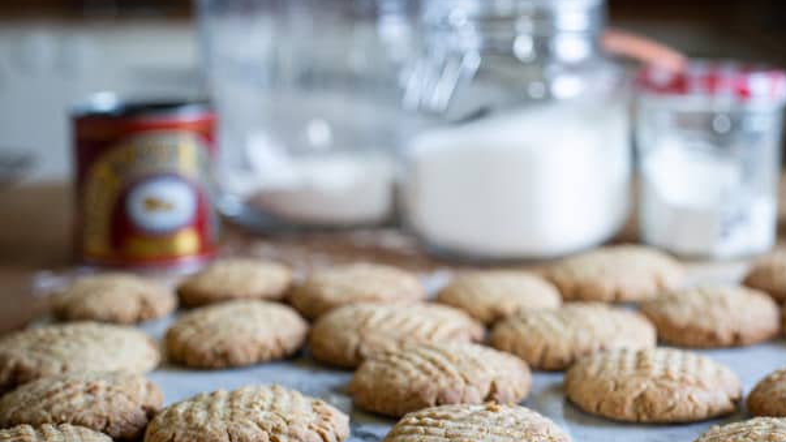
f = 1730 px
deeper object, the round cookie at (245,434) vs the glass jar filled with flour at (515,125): The glass jar filled with flour.
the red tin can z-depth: 870 millimeters.
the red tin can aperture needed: 84 millimeters.
